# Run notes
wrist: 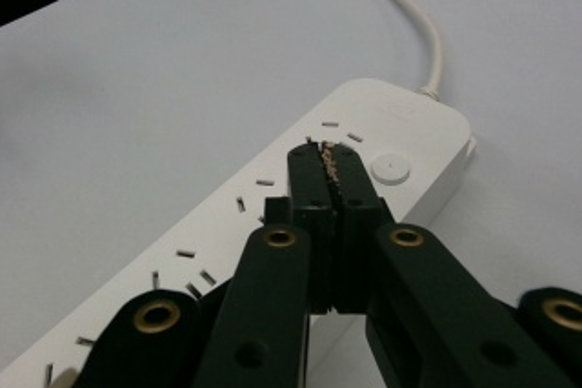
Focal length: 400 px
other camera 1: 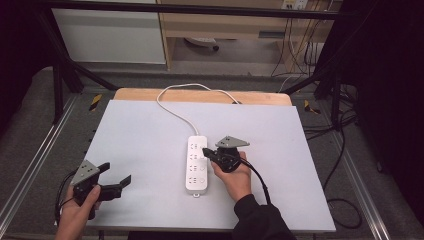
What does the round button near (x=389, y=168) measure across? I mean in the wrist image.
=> 1.5 cm
